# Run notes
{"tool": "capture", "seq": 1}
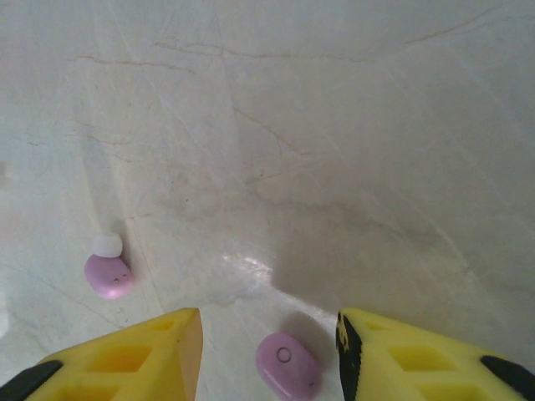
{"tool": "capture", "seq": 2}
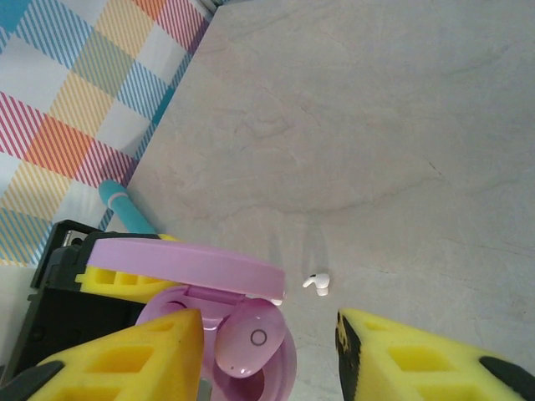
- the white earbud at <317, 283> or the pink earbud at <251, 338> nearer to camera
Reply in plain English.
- The pink earbud.
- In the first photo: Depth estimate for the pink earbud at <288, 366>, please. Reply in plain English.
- Somewhere near 96 mm.
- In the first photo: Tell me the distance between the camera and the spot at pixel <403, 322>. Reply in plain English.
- The spot at pixel <403, 322> sits about 85 mm away.
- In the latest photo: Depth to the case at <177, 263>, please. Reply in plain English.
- Around 77 mm.
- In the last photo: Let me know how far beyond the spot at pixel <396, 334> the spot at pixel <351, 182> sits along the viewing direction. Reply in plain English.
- 298 mm.
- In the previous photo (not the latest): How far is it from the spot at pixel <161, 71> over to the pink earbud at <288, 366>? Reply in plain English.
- About 104 mm.
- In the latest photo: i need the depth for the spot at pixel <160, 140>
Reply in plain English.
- 628 mm.
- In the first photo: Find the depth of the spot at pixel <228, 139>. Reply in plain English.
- Roughly 103 mm.
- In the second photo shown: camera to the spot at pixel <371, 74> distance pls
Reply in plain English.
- Roughly 402 mm from the viewpoint.
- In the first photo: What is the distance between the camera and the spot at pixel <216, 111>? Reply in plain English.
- 104 mm, roughly.
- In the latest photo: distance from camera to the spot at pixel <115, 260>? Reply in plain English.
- 84 mm or so.
